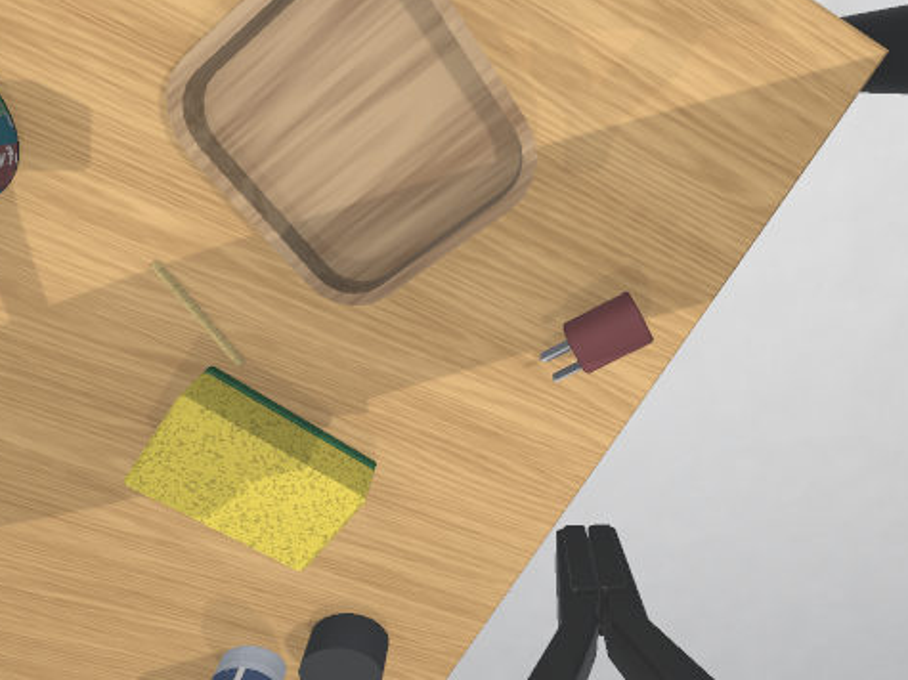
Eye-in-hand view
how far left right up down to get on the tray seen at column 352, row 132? You'd go 8.1 cm to the left and 9.3 cm up.
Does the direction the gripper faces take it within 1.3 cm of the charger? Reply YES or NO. NO.
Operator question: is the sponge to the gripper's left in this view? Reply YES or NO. YES.
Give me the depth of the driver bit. Its depth is about 25.3 cm.
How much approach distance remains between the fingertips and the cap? 10.7 cm from the fingertips.
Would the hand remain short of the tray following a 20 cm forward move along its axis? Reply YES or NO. NO.
